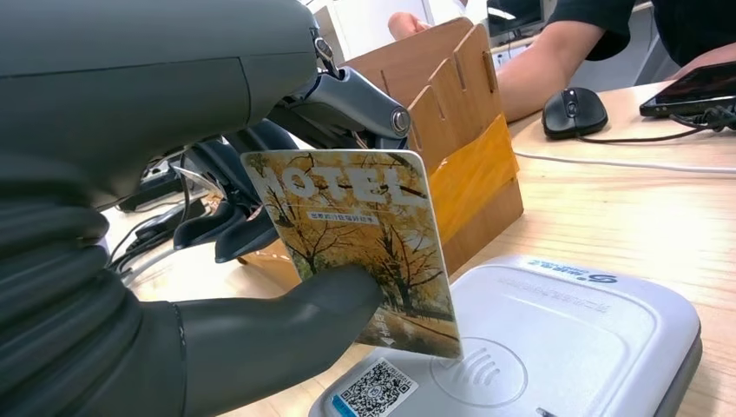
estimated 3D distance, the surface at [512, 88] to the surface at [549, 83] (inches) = 2.3
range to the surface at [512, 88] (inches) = 19.9
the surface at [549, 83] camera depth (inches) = 20.4
